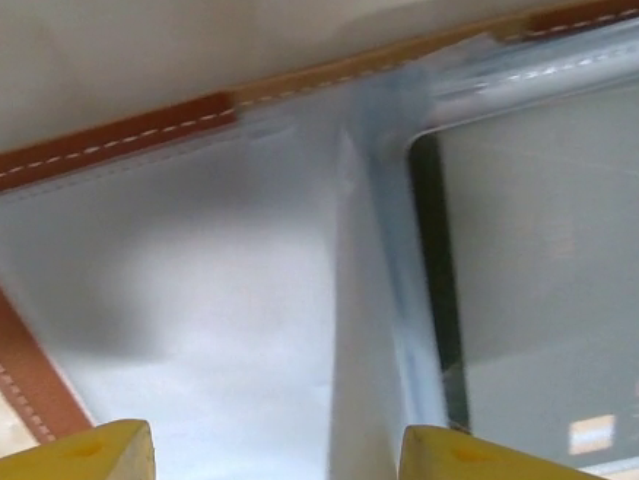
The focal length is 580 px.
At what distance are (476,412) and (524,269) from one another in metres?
0.03

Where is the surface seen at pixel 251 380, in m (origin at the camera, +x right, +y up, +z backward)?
(-0.013, -0.026, -0.106)

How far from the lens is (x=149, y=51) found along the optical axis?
0.273 feet

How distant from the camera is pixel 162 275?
92mm

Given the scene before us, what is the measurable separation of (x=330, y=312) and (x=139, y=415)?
0.04m

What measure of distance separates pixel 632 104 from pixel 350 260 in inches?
1.76

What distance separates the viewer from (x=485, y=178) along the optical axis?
0.279ft

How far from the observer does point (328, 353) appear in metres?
0.10

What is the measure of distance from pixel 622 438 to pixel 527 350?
0.119ft

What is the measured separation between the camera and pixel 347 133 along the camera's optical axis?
8.4cm

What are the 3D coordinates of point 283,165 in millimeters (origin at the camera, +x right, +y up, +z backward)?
(-5, 11, -86)

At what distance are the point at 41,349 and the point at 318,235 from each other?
0.06 meters

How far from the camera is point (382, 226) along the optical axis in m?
0.09

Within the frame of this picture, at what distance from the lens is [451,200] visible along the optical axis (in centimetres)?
8.7

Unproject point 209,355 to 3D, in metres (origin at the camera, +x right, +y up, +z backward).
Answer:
(-0.020, -0.021, -0.102)

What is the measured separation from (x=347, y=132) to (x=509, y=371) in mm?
56

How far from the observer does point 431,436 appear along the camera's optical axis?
0.279 feet

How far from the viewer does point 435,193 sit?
86mm
